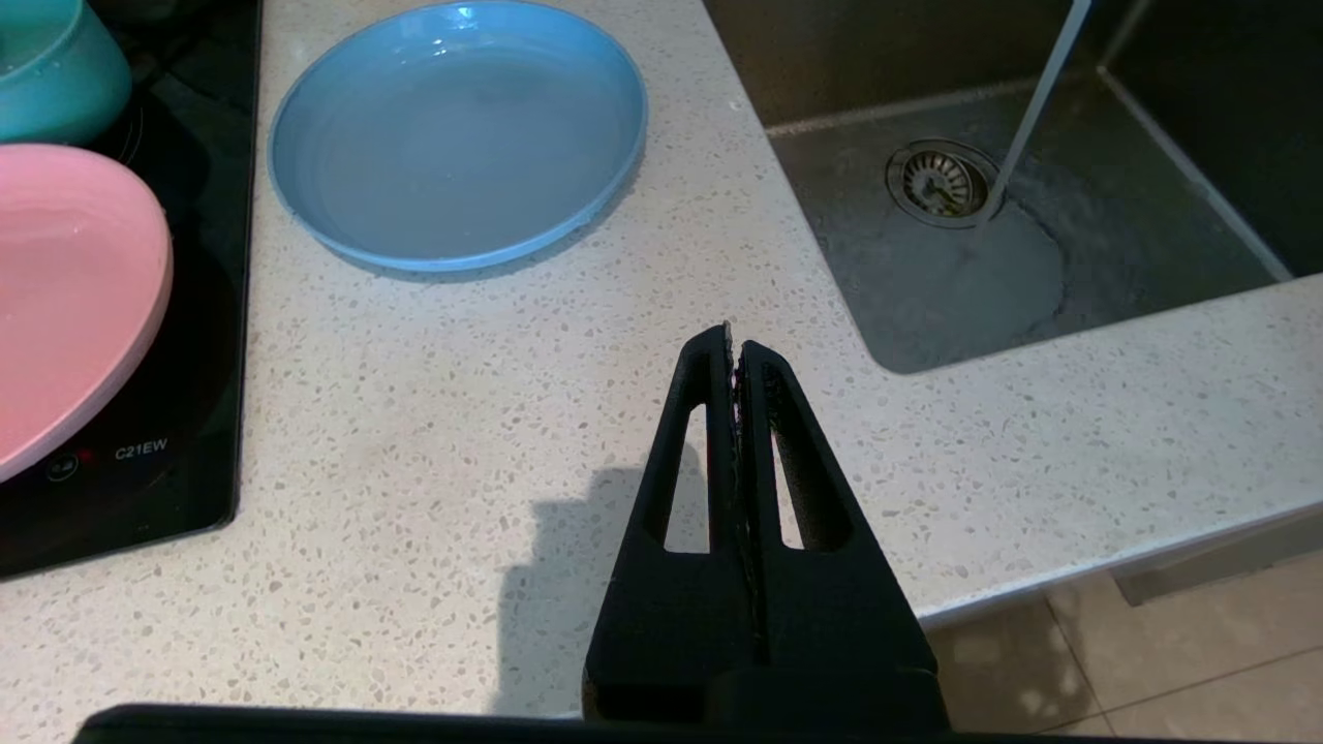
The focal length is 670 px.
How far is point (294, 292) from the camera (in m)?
0.34
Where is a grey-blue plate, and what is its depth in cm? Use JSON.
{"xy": [457, 143], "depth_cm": 37.6}
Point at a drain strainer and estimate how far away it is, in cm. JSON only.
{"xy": [939, 172], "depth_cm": 65.5}
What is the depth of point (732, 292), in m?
0.34
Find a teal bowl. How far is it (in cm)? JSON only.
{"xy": [66, 81], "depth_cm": 33.8}
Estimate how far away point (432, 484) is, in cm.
29.6
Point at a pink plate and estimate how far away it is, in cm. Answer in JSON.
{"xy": [85, 234], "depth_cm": 32.7}
